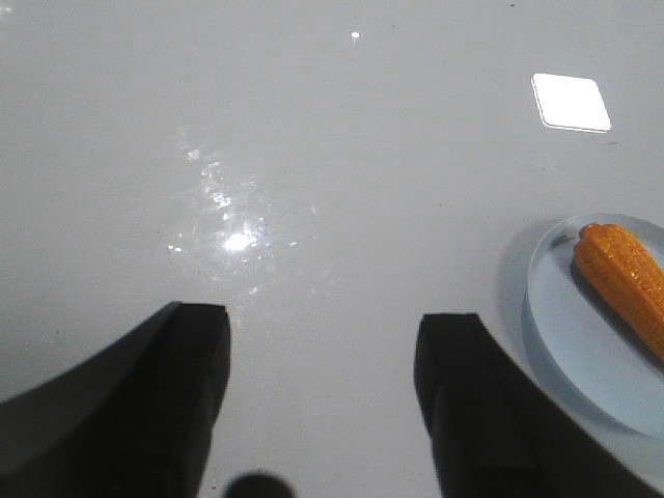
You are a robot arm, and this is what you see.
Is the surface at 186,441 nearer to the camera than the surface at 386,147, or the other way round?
the surface at 186,441

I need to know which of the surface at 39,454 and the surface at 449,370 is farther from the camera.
the surface at 449,370

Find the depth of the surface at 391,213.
0.434 meters

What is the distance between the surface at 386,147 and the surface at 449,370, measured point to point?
0.394 meters

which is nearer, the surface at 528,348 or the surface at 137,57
the surface at 528,348

